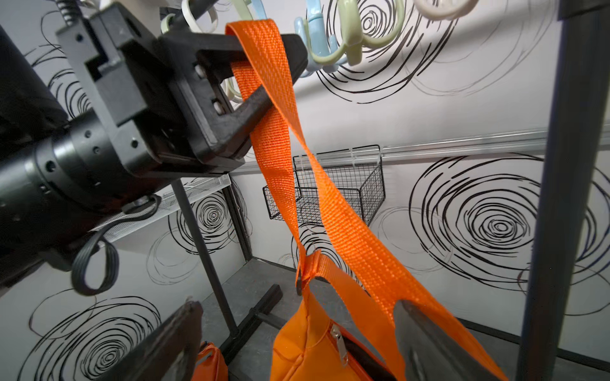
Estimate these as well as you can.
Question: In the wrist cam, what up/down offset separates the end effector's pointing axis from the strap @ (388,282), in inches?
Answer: 0.5 in up.

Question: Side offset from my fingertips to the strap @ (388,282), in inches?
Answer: 1.5 in right.

